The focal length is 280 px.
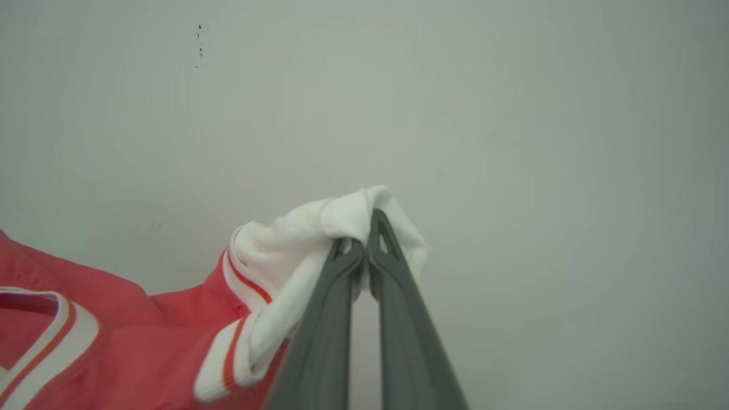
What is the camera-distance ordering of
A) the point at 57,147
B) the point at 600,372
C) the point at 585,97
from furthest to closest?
the point at 57,147, the point at 600,372, the point at 585,97

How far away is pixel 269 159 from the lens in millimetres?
349

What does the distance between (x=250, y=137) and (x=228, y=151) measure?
0.037m

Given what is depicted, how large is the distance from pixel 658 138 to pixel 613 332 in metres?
0.238

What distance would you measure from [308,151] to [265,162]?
0.197 ft

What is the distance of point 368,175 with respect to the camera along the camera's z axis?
1.096 ft

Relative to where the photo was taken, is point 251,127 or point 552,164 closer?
point 552,164

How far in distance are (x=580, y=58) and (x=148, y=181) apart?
0.553 metres

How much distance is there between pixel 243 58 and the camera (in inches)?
13.11

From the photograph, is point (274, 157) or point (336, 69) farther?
point (274, 157)

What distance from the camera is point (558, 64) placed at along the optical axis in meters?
0.284

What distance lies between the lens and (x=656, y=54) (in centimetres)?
27.6

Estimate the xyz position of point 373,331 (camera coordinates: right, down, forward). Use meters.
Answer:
(0.015, 0.181, 0.388)

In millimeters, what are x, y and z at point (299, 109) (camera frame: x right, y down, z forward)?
(-75, -109, 327)

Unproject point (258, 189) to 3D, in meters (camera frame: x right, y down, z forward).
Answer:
(-0.135, -0.016, 0.361)

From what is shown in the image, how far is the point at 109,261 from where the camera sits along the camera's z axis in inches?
17.04

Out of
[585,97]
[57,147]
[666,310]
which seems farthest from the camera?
[57,147]

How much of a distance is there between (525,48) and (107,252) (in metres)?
0.643

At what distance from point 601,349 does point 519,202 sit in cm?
23.0

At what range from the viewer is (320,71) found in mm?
316

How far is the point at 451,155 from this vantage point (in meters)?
0.314

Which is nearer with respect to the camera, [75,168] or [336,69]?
[336,69]

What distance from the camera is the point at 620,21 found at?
27.7 cm
